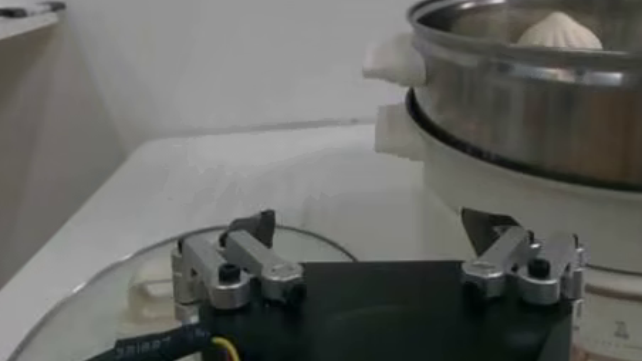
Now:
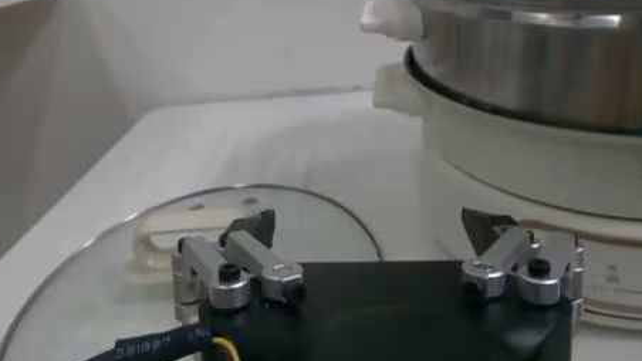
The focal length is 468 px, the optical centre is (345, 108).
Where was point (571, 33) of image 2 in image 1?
[574, 88]
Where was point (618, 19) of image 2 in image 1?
[620, 76]
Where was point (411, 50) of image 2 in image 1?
[413, 92]
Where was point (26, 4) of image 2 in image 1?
[21, 36]
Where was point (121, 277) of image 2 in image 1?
[113, 325]
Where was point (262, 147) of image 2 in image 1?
[258, 182]
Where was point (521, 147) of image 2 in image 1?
[525, 198]
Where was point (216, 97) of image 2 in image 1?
[212, 129]
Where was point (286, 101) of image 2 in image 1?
[283, 134]
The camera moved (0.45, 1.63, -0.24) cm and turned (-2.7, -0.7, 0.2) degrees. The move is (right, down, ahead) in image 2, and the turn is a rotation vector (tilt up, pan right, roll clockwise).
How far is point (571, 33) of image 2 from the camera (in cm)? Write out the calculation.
Same point in image 1: (574, 88)
Lens distortion: small
With the camera's turn undone = (574, 88) rotated by (2.7, 0.7, -0.2) degrees = (582, 65)
Parallax in y = 65 - 33 = 32 px
Pixels from centre = 65 - 108 = -43 px
Depth = (focal length · move down - pixels from centre · move ahead) / parallax = (468 · 1.63 - (-43) · (-0.24)) / 32 = (762.84 - 10.32) / 32 = 752.52 / 32 = 23.5 cm
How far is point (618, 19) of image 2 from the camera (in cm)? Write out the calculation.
Same point in image 1: (620, 76)
Lens distortion: small
With the camera's turn undone = (620, 76) rotated by (2.7, 0.7, -0.2) degrees = (629, 52)
Parallax in y = 52 - 19 = 33 px
Pixels from centre = 52 - 108 = -56 px
Depth = (focal length · move down - pixels from centre · move ahead) / parallax = (468 · 1.63 - (-56) · (-0.24)) / 33 = (762.84 - 13.44) / 33 = 749.4 / 33 = 22.7 cm
